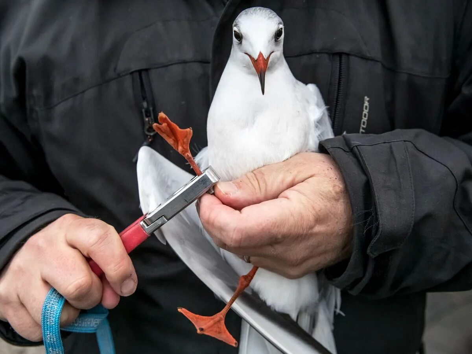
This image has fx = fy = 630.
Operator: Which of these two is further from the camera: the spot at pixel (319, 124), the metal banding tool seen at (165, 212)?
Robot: the spot at pixel (319, 124)
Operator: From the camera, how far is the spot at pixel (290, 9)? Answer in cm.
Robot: about 55.3 centimetres
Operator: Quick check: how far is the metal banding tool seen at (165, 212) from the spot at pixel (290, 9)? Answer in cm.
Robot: about 22.0 centimetres
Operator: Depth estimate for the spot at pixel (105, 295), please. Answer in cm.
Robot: about 49.4 centimetres
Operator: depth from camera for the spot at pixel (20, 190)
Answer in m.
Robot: about 0.552 metres
